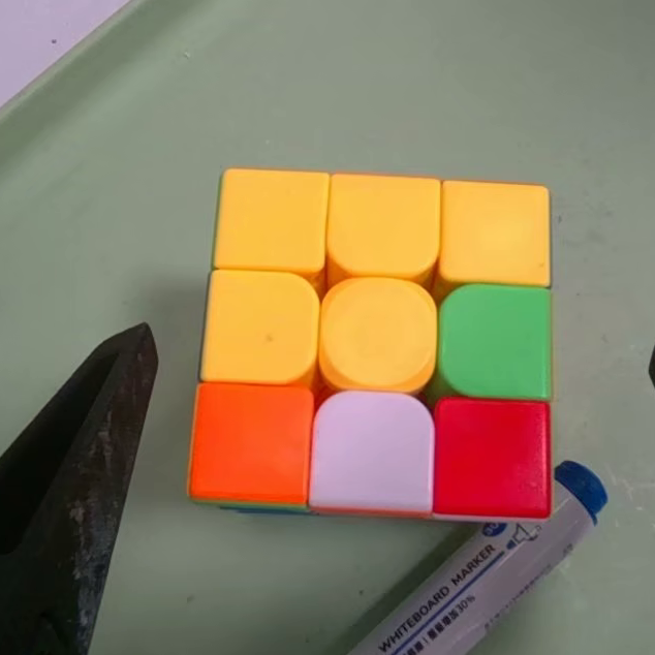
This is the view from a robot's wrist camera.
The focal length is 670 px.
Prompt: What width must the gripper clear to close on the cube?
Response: Something like 1.9 cm.

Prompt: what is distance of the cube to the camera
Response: Roughly 10.5 cm from the viewpoint.

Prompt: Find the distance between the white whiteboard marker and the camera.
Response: That's 13.3 cm.

